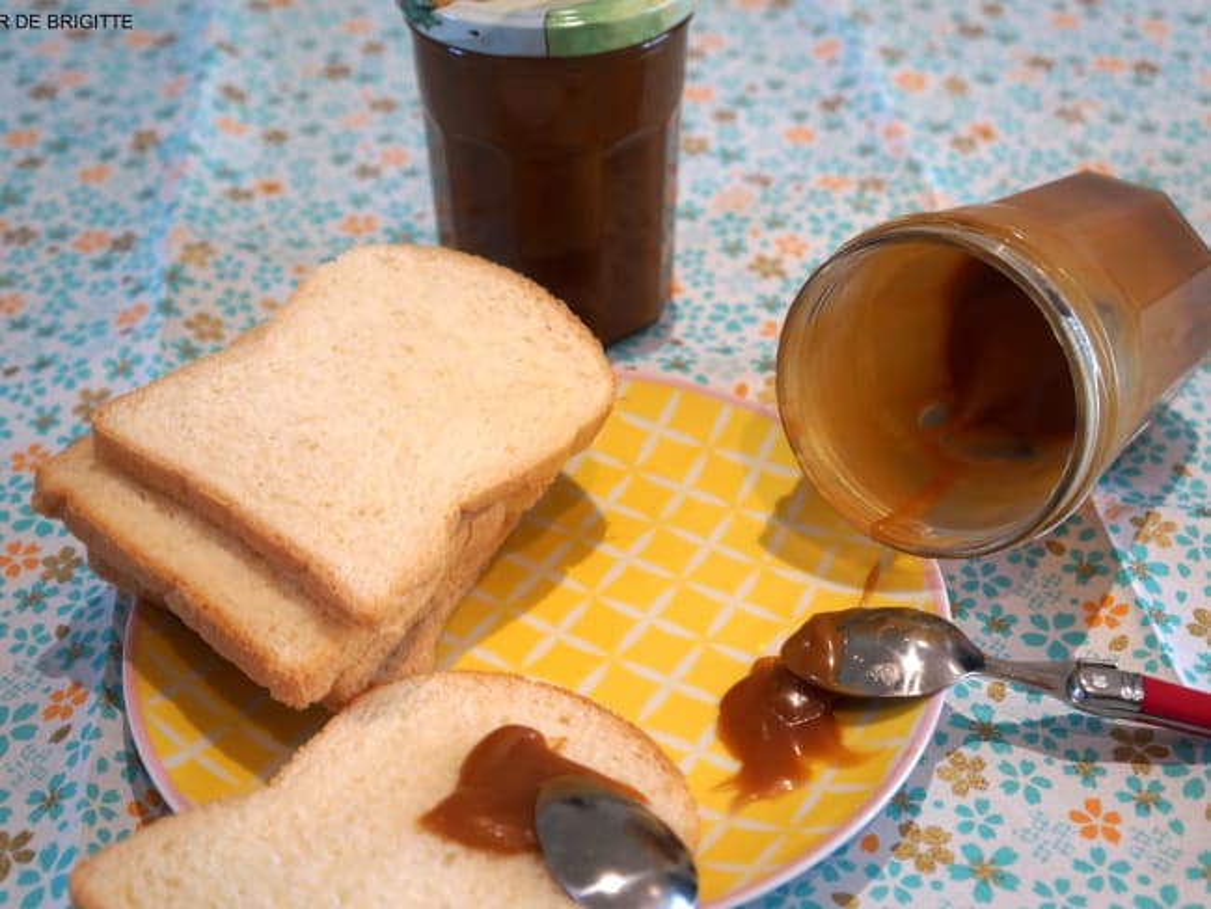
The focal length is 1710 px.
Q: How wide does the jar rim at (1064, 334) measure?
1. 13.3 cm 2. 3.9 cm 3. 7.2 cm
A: 3
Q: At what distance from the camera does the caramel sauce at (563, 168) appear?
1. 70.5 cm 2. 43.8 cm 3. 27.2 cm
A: 2
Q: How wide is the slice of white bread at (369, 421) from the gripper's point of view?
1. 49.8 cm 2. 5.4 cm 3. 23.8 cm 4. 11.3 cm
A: 4
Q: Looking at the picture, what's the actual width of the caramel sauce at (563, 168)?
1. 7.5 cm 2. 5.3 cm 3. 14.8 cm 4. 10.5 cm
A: 1
